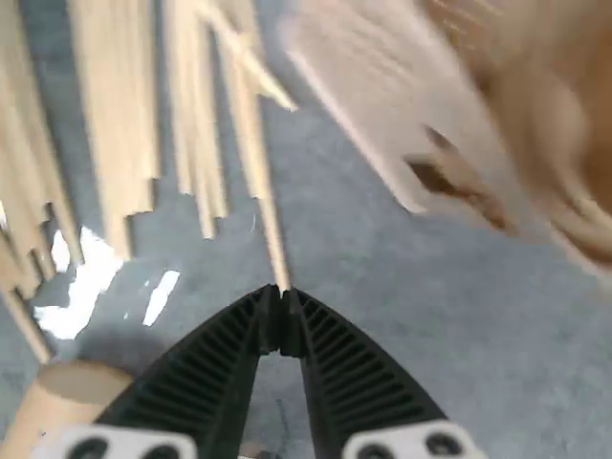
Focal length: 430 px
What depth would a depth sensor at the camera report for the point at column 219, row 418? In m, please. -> 0.083 metres
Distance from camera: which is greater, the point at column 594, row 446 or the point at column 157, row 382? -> The point at column 594, row 446
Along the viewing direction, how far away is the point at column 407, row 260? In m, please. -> 0.274 metres
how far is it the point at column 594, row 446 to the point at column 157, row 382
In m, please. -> 0.338 metres
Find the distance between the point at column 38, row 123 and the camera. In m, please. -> 0.241 metres
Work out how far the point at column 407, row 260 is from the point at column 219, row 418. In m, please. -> 0.207 metres
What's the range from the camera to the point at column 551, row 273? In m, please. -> 0.283 metres
